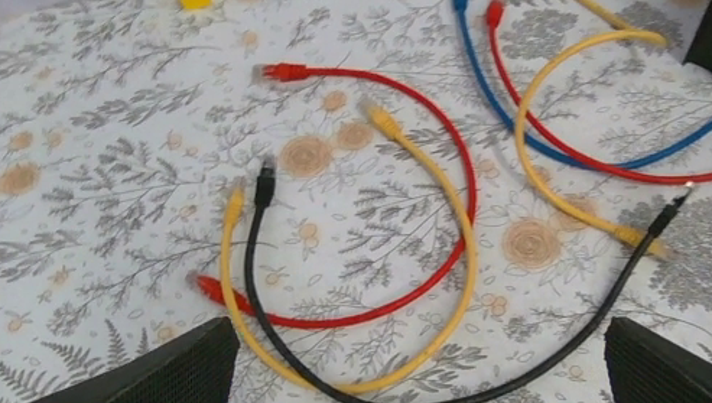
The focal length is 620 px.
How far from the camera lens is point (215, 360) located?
13.6cm

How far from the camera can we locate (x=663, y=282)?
388 mm

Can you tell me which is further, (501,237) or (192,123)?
(192,123)

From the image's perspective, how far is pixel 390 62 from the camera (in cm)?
52.4

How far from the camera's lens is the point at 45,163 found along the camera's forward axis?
518mm

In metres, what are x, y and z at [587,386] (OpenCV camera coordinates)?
(0.142, 0.114, 0.362)

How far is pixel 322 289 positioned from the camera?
1.392 feet

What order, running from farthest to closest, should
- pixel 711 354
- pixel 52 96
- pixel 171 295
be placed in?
1. pixel 52 96
2. pixel 171 295
3. pixel 711 354

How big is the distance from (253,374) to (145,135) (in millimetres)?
225

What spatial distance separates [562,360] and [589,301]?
46mm

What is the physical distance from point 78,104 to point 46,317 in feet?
0.620

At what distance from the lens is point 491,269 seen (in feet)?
1.354

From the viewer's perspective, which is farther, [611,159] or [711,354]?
[611,159]

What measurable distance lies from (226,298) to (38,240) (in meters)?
0.162

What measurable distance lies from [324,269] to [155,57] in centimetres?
26.1

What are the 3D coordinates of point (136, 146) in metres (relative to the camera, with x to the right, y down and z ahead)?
(-0.170, -0.042, 0.514)

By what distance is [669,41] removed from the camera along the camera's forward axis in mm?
496

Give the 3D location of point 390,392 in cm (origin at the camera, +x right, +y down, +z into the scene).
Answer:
(2.2, 11.9, 38.0)

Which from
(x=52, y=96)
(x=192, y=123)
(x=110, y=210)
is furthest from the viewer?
(x=52, y=96)

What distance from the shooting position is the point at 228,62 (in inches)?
21.63

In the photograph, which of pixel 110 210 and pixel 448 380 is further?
pixel 110 210

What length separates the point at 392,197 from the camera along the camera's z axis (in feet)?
1.493

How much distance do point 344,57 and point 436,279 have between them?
0.222 metres
